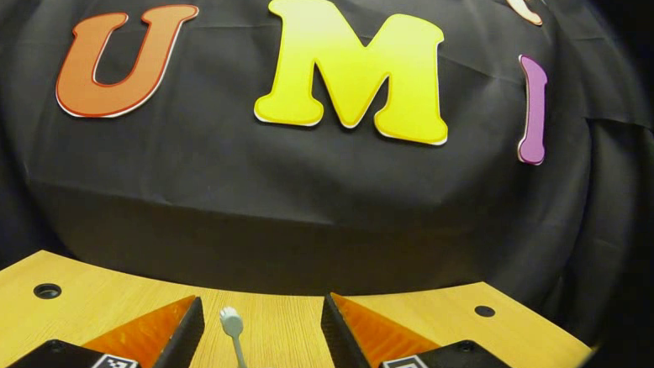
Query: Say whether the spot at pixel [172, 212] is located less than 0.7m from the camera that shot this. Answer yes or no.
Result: Yes
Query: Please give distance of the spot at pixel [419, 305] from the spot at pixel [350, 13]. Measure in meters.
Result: Roughly 0.615m
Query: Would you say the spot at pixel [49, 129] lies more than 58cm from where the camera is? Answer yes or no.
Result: No
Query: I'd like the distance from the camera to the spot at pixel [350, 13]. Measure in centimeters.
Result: Roughly 40.8cm
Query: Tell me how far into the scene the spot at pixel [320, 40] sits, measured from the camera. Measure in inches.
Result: Roughly 15.6in
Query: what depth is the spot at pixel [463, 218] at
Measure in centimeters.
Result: Roughly 47.5cm
